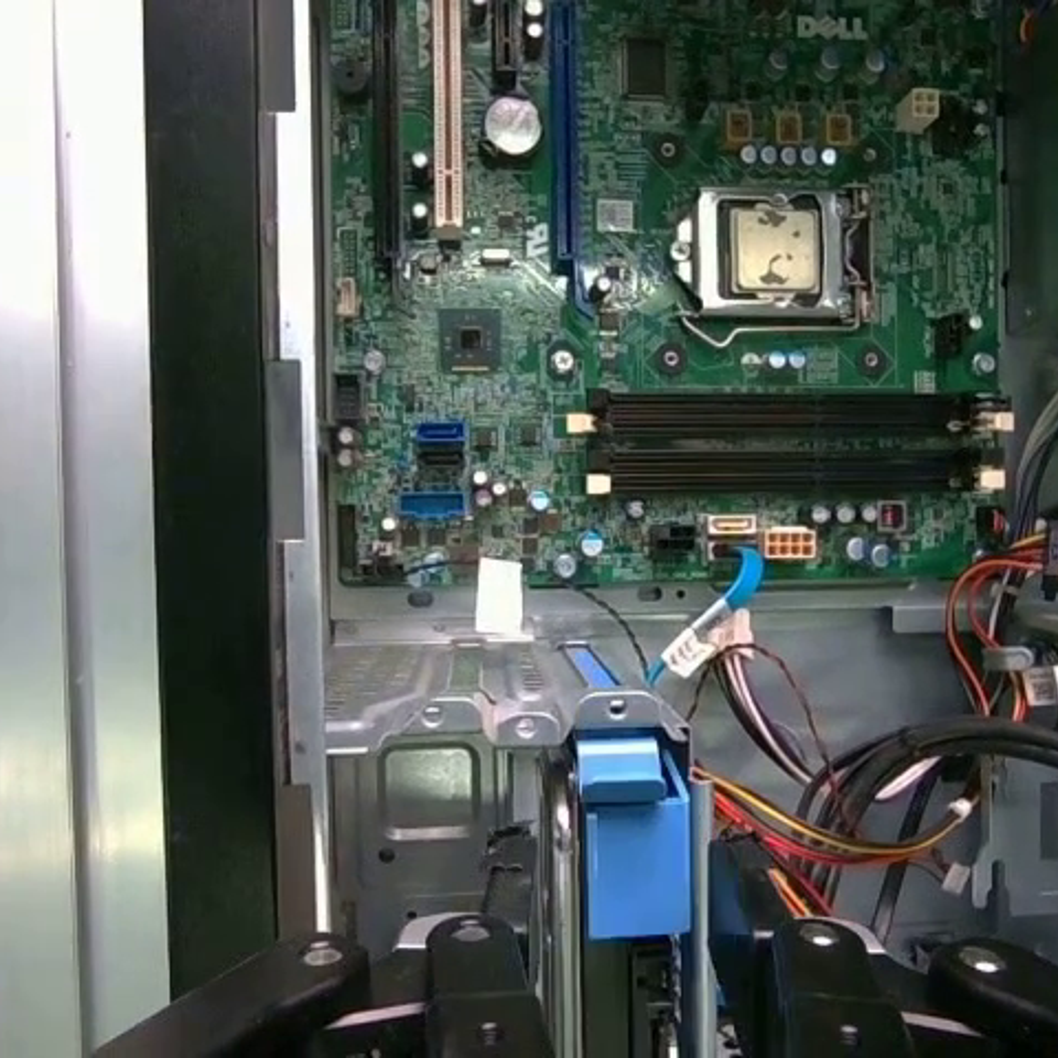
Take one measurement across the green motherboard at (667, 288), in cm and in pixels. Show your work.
Physical size: about 24.4 cm
Endpoints: (333, 294), (998, 284)
Apparent size = sqrt((998 - 333)^2 + (294 - 284)^2) = 665 px
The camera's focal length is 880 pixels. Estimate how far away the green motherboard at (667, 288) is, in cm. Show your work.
Depth = focal length * physical size / apparent size = 880 * 24.4 / 665 = 32.3 cm
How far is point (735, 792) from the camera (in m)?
0.271
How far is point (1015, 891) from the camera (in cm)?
28.6
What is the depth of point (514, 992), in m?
0.093
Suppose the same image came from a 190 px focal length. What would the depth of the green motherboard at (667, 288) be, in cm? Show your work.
Depth = focal length * physical size / apparent size = 190 * 24.4 / 665 = 7.0 cm
